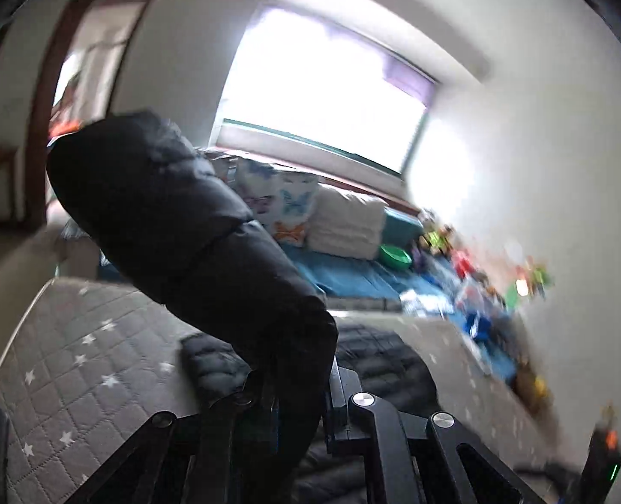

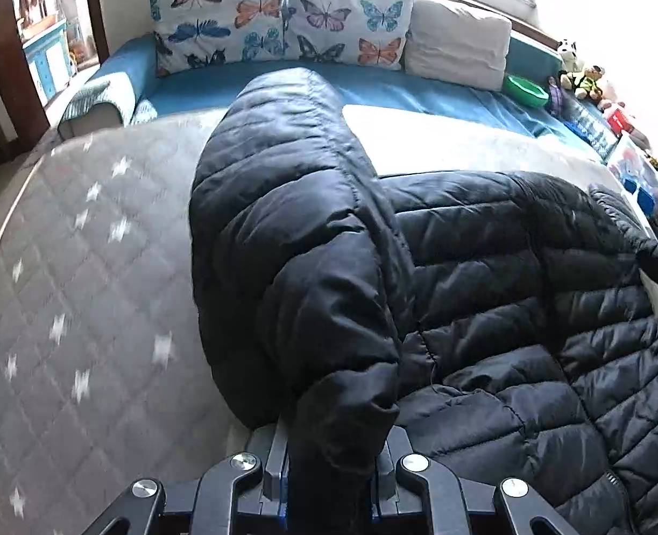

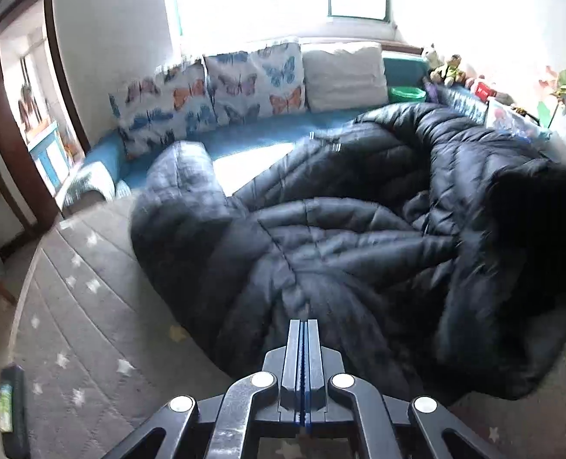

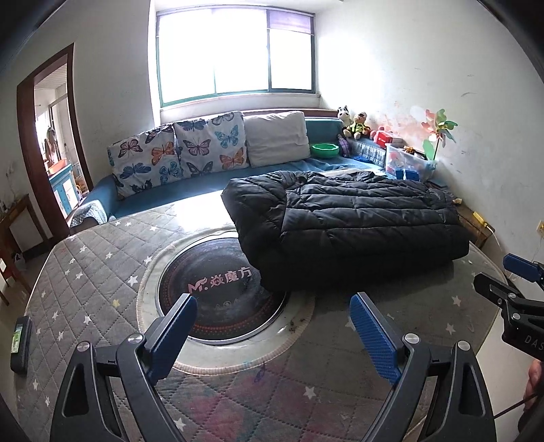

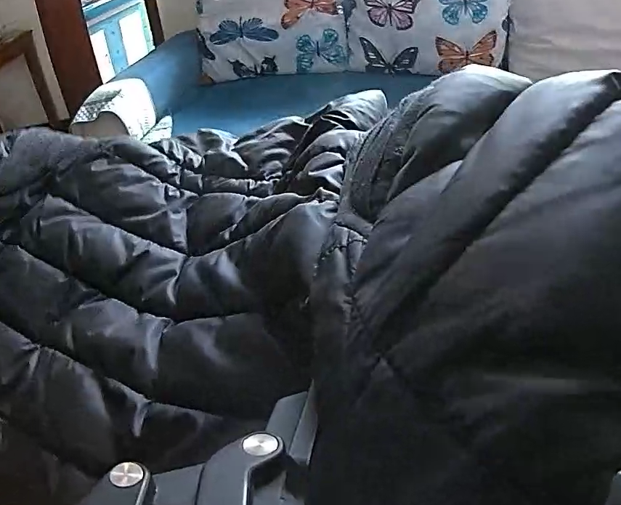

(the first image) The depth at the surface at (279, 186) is 155 cm.
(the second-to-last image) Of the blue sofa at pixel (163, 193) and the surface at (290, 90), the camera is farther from the surface at (290, 90).
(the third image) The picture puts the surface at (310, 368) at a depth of 8 cm.
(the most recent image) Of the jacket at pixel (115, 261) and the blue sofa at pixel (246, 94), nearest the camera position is the jacket.
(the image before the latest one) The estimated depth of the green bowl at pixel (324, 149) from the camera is 176 cm.
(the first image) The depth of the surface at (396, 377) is 41 cm.
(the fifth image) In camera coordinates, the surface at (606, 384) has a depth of 6 cm.
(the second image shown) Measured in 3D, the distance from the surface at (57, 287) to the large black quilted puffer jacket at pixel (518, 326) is 40 cm.
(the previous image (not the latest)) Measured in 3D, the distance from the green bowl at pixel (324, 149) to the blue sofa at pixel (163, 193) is 140 cm.
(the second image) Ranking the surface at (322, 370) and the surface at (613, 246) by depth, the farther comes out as the surface at (613, 246).
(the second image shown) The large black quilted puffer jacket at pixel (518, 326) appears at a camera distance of 20 cm.
